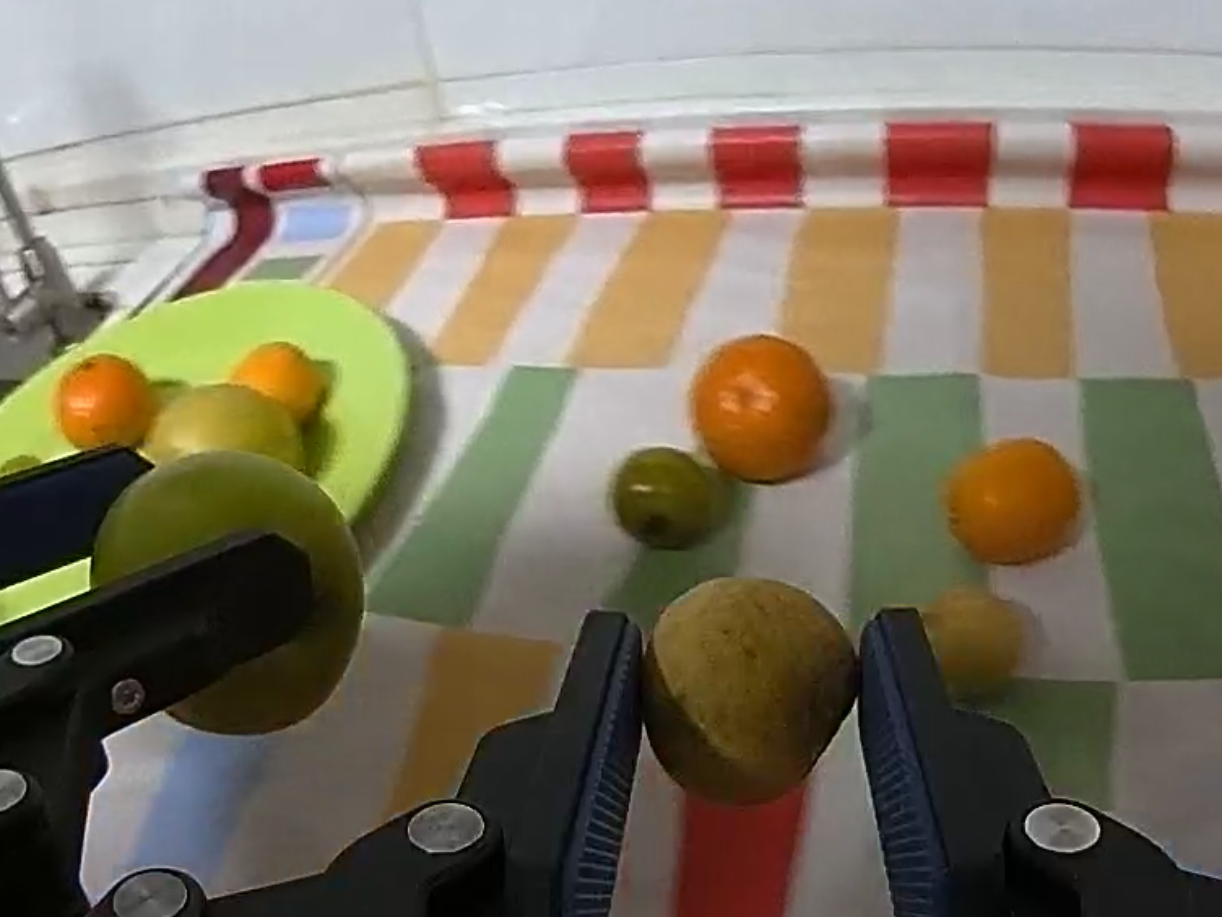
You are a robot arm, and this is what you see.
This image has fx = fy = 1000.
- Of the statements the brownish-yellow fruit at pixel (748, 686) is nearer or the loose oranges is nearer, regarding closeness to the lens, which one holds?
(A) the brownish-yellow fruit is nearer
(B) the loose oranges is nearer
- (A)
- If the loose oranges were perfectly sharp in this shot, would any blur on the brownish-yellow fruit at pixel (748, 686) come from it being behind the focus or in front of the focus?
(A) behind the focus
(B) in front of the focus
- (B)
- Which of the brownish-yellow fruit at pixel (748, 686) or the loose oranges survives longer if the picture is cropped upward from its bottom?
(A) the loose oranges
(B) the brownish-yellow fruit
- (A)
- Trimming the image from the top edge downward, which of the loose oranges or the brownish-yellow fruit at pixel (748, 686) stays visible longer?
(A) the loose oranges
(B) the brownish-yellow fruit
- (B)
